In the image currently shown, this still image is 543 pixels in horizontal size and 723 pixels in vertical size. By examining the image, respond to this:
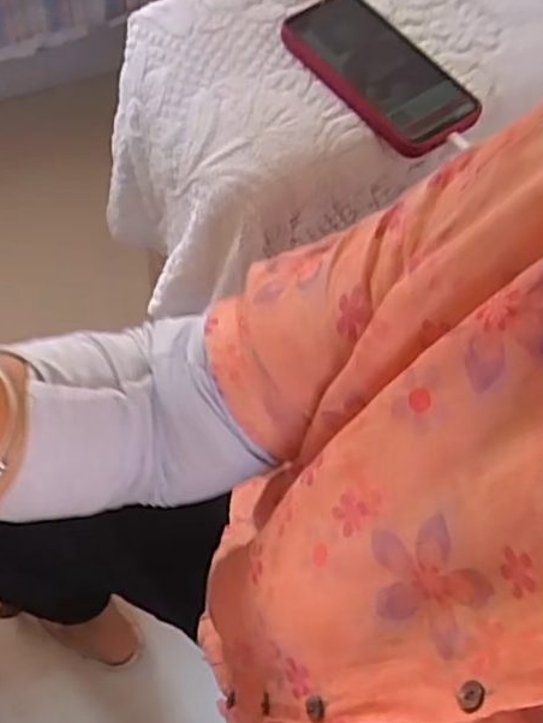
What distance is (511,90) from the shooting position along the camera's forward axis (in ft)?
2.041

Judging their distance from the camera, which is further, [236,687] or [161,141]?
[161,141]

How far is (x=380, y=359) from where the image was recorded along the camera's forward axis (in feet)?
0.850

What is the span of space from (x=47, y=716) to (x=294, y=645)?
708 mm

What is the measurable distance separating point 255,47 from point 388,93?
12.1 cm

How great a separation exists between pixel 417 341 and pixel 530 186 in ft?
0.194

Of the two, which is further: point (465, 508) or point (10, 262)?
point (10, 262)

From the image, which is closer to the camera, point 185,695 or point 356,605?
point 356,605

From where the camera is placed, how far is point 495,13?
65.2 centimetres

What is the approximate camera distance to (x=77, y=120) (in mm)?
1586

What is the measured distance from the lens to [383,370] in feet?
0.861

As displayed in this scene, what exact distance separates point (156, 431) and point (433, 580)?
5.64 inches

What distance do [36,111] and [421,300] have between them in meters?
1.463

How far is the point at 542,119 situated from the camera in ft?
0.836

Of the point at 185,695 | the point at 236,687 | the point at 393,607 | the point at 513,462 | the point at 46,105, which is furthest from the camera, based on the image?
the point at 46,105

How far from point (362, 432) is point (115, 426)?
0.390 ft

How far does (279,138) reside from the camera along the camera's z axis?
0.575 m

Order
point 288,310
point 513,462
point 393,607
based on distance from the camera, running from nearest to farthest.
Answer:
point 513,462 < point 393,607 < point 288,310

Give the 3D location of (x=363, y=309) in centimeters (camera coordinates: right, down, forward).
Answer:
(3.4, -1.9, 27.2)

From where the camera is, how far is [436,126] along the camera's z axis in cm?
57.2

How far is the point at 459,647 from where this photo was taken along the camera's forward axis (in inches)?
9.28

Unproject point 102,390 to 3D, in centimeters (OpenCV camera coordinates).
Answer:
(-7.3, 1.3, 30.4)

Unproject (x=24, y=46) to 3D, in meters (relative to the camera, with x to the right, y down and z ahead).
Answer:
(-0.360, -0.456, 1.057)
